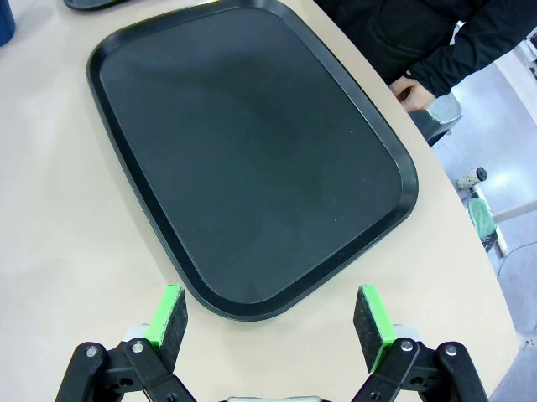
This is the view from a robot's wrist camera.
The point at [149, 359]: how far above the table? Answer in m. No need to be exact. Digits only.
0.16
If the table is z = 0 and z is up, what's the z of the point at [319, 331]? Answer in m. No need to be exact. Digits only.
0.00
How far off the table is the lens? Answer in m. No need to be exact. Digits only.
0.26
